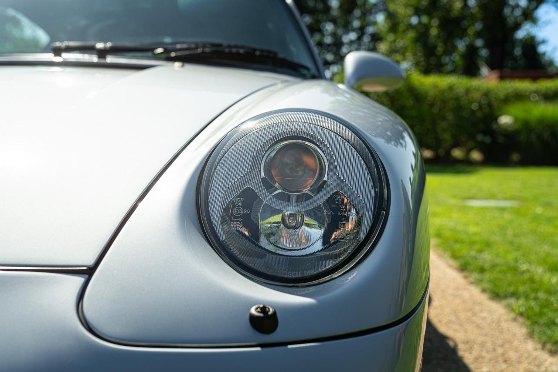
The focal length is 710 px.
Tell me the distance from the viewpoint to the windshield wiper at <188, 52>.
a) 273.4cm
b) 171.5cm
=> b
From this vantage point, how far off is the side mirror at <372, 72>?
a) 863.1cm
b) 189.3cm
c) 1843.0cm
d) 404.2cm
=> b
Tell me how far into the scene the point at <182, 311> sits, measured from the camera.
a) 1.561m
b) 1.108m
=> b
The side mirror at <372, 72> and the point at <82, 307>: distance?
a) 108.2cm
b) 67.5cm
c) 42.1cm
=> a
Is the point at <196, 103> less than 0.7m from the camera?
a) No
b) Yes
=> a
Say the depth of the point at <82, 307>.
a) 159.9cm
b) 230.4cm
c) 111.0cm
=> c
